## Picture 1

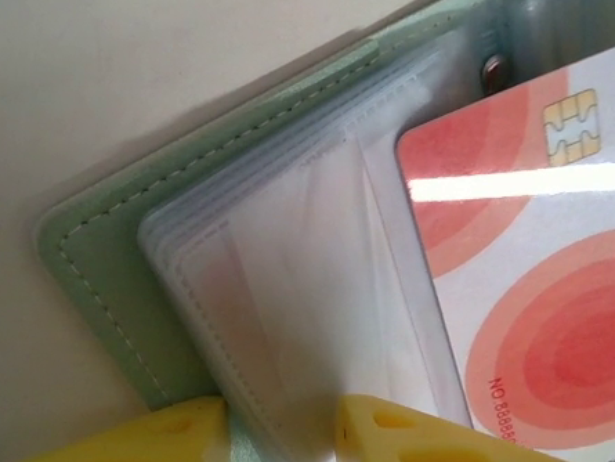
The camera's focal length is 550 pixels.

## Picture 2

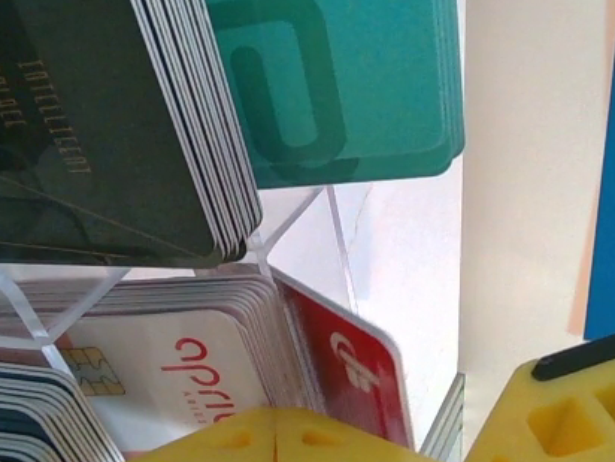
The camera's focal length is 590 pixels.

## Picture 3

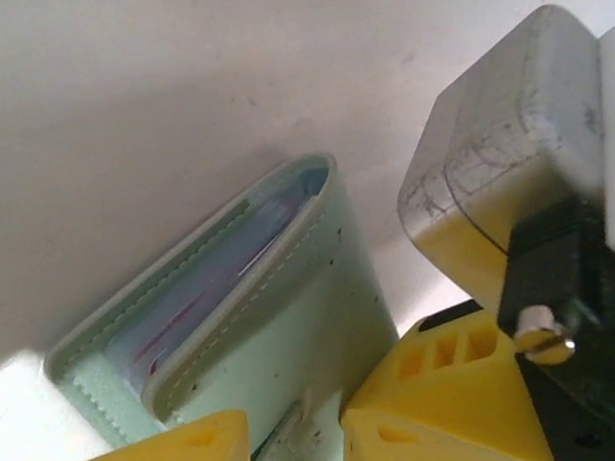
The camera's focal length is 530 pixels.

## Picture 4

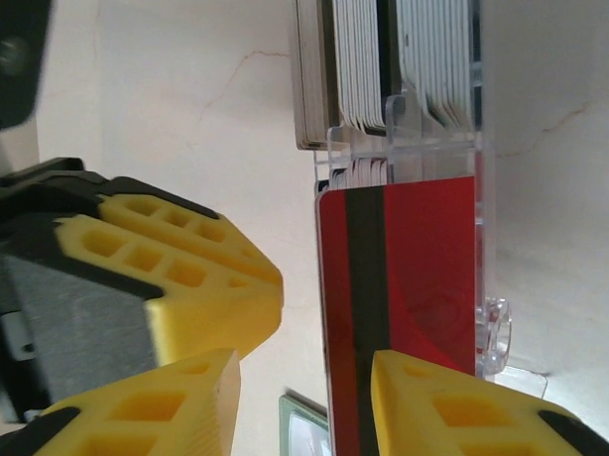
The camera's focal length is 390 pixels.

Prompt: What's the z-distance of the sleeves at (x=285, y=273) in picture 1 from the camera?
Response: About 7.9 cm.

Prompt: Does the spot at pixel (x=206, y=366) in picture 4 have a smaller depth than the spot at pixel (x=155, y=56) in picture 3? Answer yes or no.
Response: Yes.

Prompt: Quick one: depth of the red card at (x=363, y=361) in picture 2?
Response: About 8.2 cm.

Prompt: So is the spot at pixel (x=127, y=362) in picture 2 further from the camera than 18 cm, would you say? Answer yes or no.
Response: No.

